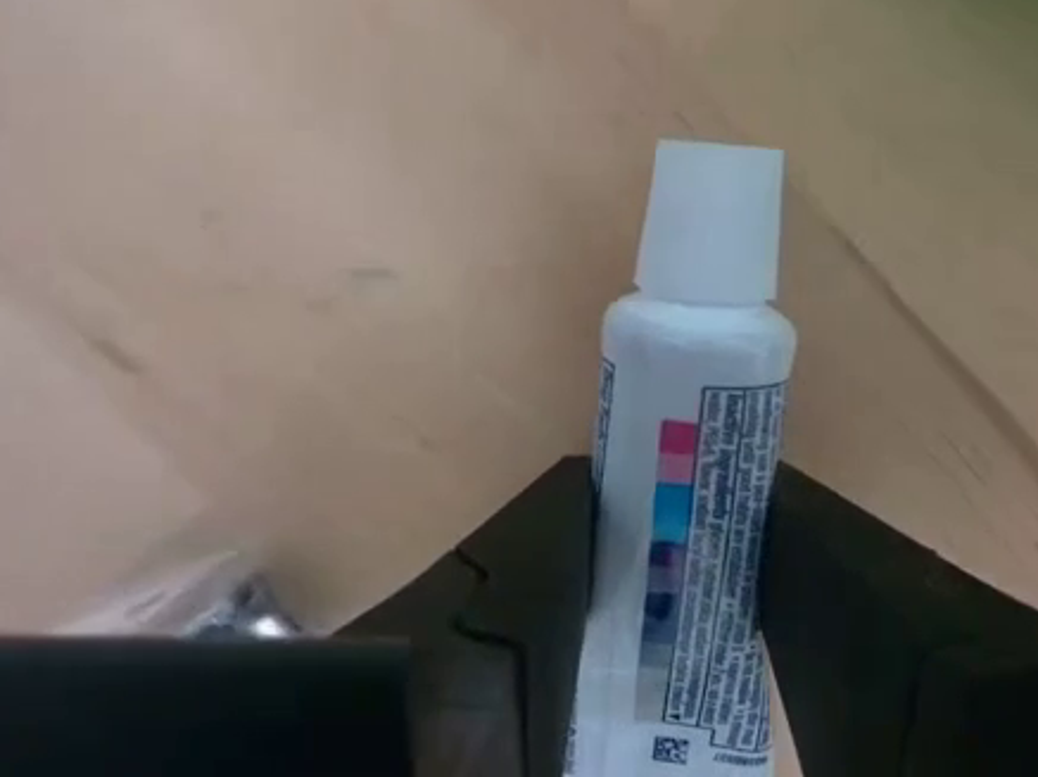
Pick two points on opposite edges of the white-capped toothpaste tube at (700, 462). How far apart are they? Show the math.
Physical size ≈ 2.0 cm
Edges: (595, 456), (775, 467)
Size in pixels = √((775 − 595)² + (467 − 456)²) = 180 px
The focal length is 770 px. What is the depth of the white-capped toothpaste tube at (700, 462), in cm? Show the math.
Distance = focal length × physical size ÷ size in pixels = 770 × 2.0 ÷ 180 = 8.6 cm
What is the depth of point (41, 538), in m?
0.11
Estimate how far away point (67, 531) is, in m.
0.11
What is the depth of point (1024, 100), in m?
0.11
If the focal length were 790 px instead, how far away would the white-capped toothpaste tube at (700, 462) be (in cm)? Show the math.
Distance = focal length × physical size ÷ size in pixels = 790 × 2.0 ÷ 180 = 8.8 cm
